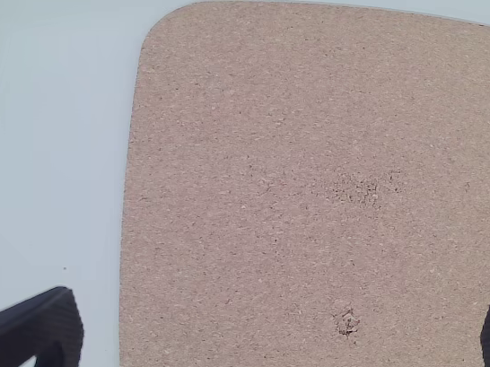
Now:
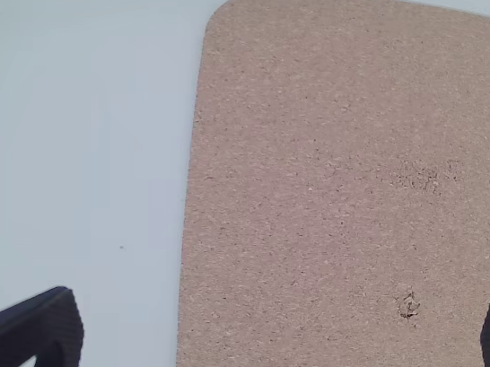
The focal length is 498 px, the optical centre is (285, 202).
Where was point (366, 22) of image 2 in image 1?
[304, 31]
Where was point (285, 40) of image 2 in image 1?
[220, 54]
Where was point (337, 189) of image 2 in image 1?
[271, 206]
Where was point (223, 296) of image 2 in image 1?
[161, 315]
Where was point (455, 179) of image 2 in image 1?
[396, 190]
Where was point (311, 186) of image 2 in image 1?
[244, 203]
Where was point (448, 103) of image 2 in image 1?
[390, 111]
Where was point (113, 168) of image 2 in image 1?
[55, 190]
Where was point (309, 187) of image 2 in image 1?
[242, 205]
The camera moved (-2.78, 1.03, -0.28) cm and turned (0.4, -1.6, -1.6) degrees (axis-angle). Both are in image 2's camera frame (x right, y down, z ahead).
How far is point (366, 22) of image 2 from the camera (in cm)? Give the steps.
Same point in image 1: (304, 31)
Lens distortion: too large to triangulate
Depth by eye ≈ 28.5 cm
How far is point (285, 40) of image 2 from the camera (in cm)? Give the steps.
Same point in image 1: (220, 54)
Lens distortion: too large to triangulate
Depth by eye ≈ 28.0 cm
